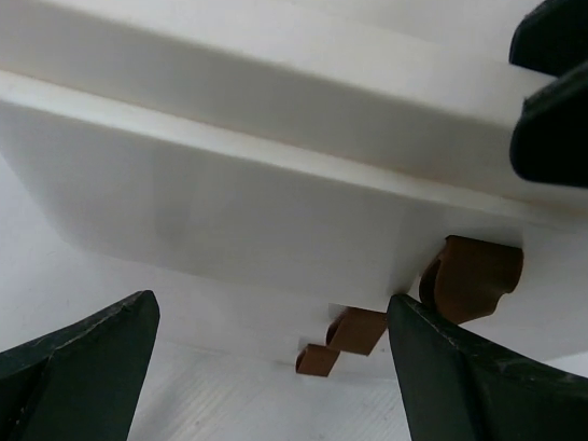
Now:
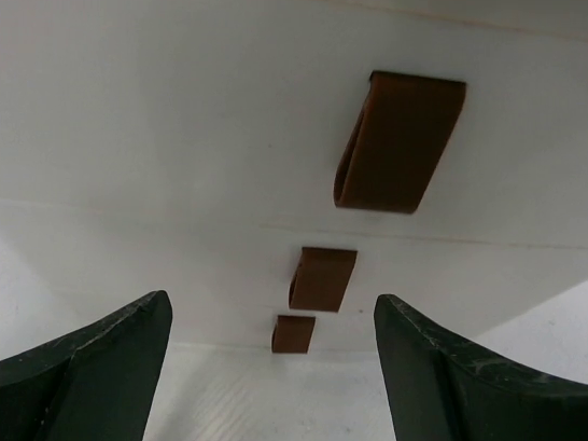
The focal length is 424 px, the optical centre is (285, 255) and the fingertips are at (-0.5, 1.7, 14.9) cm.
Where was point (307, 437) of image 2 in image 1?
out of view
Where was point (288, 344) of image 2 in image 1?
[313, 368]
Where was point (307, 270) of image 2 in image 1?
[348, 322]
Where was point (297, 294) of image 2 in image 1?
[336, 338]
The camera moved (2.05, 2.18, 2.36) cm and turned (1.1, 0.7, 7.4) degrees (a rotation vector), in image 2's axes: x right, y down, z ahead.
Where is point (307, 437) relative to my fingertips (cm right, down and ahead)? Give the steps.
Same point in image 1: out of view, so can't triangulate
Depth ≈ 25.2 cm
Right of the camera = (x − centre x) × depth / focal length = (307 − 285) × 25.2 / 424 = 1.3 cm
Down from the camera = (y − centre y) × depth / focal length = (437 − 255) × 25.2 / 424 = 10.8 cm
Offset = (right, down, depth) − fingertips = (1.3, 10.8, 25.2) − (-0.5, 1.7, 14.9) = (1.8, 9.1, 10.3) cm
Would closing now pinch that exact spot? no
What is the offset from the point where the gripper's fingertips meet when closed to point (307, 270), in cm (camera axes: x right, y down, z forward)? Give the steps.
Same point in image 1: (348, 322)
Lens distortion: small
Without the rotation = (348, 322) rotated by (-1.1, -0.7, -7.4) degrees = (352, 322)
Shift in y = 322 − 270 = 52 px
Pixels from centre = 322 − 255 = 67 px
Depth = (focal length × move down − pixels from centre × move ahead) / shift = (424 × 2.18 − 67 × 2.36) / 52 = (924.32 − 158.12) / 52 = 766.2 / 52 = 14.7 cm
Right of the camera = (x − centre x) × depth / focal length = (307 − 285) × 14.7 / 424 = 0.8 cm
Down from the camera = (y − centre y) × depth / focal length = (270 − 255) × 14.7 / 424 = 0.5 cm
Offset = (right, down, depth) − fingertips = (0.8, 0.5, 14.7) − (-0.5, 1.7, 14.9) = (1.3, -1.2, -0.2) cm
Would closing now pinch that exact spot? maybe
